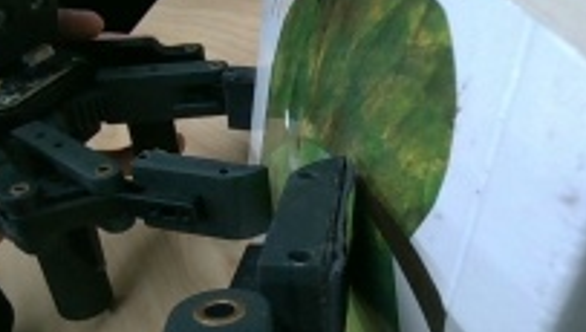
In this image, the depth of the spot at (451, 275) is roughly 6.8 cm.
In this image, the depth of the spot at (41, 206) is roughly 18.8 cm.
In this image, the depth of the spot at (451, 59) is roughly 6.9 cm.
In this image, the depth of the spot at (448, 220) is roughly 6.9 cm.
In this image, the depth of the spot at (526, 183) is roughly 5.5 cm.
In this image, the depth of the spot at (382, 142) is roughly 8.7 cm.
